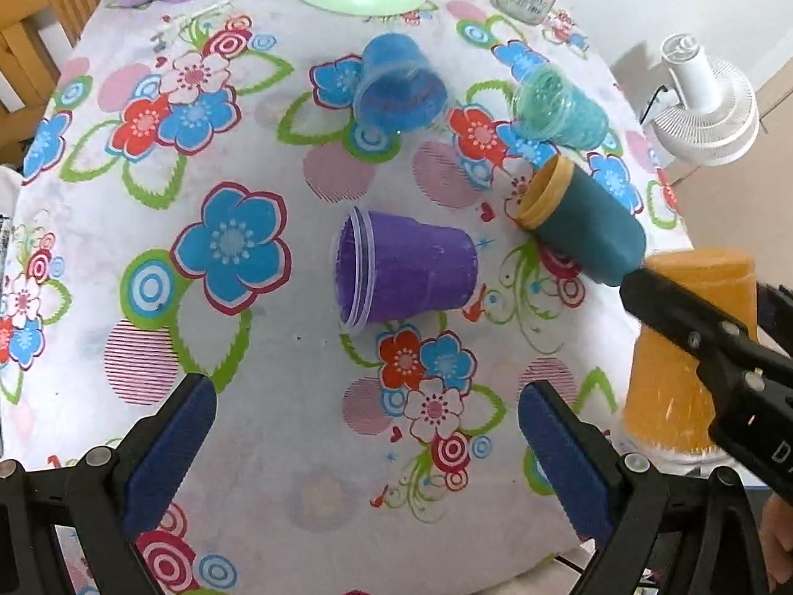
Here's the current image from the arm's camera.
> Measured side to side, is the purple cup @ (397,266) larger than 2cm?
Yes
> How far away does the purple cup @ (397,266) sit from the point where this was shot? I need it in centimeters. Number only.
19.4
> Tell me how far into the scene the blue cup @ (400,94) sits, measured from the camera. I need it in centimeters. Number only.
30.4
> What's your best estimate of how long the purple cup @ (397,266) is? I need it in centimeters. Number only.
9.2
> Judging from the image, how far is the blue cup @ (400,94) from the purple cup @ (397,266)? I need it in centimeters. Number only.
18.7
